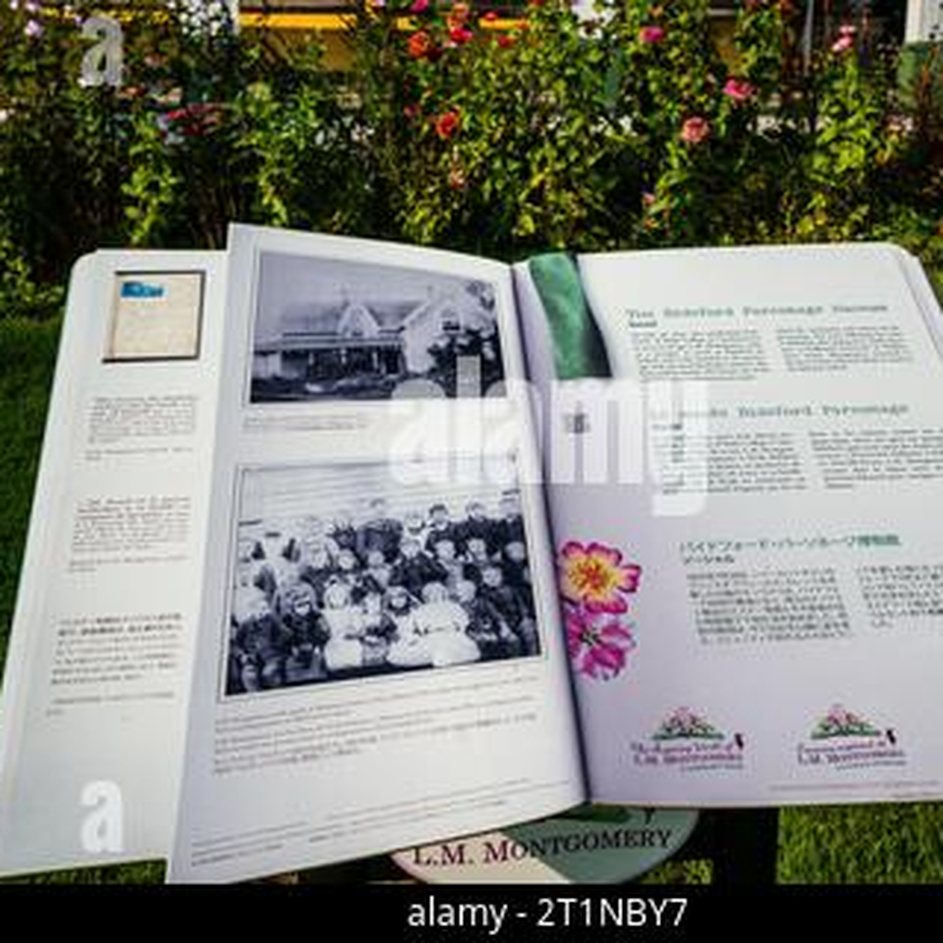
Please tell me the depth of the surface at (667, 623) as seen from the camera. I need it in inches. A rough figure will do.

44 in, roughly.

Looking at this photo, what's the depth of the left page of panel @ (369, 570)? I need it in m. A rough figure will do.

The depth is 1.12 m.

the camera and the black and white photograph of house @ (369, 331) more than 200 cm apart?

nope

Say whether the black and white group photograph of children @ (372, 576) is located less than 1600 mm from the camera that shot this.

yep

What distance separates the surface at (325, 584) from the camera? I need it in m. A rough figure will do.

Maybe 1.11 m.

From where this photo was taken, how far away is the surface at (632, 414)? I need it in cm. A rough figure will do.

It's about 125 cm away.

